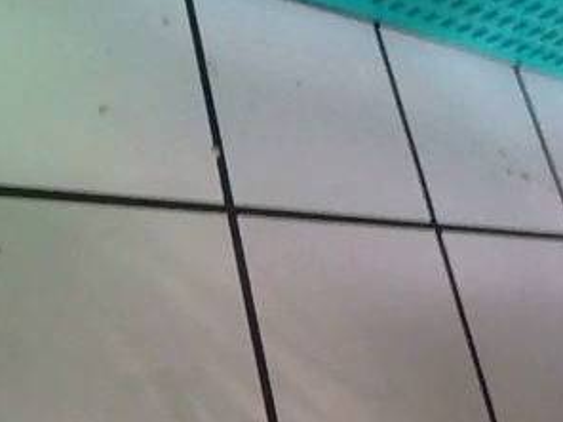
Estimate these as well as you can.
point [415, 248] distance from lens: 11.6 in
3D dist point [415, 248] to point [385, 287]: 1.1 in
point [430, 210]/point [75, 183] closer to camera: point [75, 183]
